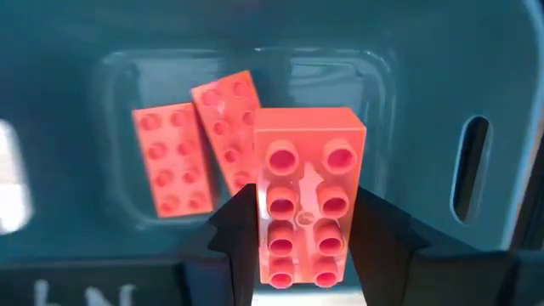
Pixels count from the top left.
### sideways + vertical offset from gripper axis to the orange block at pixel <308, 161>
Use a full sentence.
Aligning the claw with the orange block at pixel <308, 161> in the tool frame takes 0.0 in to the right and 1.0 in up.

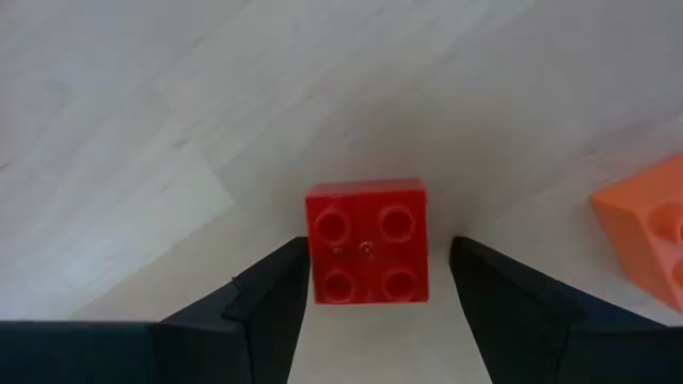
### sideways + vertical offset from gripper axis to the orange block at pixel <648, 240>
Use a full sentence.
Aligning the claw with the orange block at pixel <648, 240> in the tool frame takes 2.7 in to the right and 0.6 in up.

